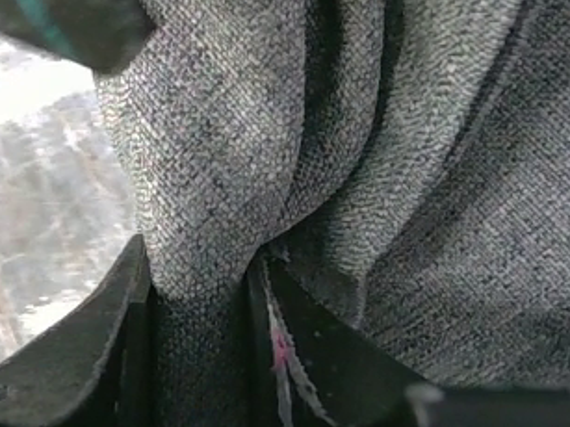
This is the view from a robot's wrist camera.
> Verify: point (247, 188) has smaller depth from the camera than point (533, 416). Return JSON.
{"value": false}
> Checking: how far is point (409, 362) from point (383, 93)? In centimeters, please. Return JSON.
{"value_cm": 5.0}
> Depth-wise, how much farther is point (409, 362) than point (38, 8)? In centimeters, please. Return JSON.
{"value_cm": 6.4}
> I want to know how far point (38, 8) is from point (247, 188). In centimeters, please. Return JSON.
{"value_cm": 4.7}
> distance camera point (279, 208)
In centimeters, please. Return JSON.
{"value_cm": 12.0}
